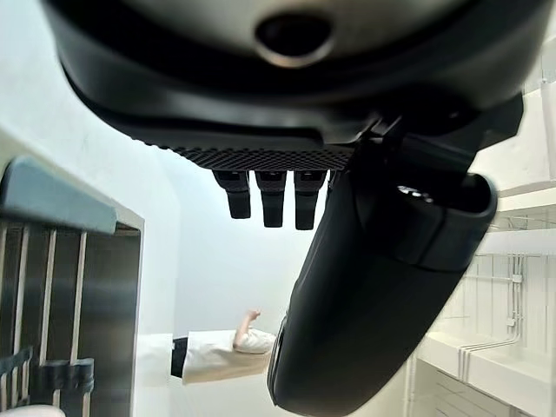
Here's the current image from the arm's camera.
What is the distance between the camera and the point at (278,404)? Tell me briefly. Depth: 3.7 in.
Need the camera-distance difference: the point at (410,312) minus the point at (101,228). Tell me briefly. Something like -6.9 in.
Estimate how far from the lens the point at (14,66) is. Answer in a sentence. I'd estimate 5.6 in.
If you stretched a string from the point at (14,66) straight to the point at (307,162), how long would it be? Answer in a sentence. It's about 7.2 in.
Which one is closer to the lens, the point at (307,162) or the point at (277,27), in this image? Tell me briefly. Closer: the point at (277,27)
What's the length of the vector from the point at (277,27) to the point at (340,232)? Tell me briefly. Best guess: 1.7 in.
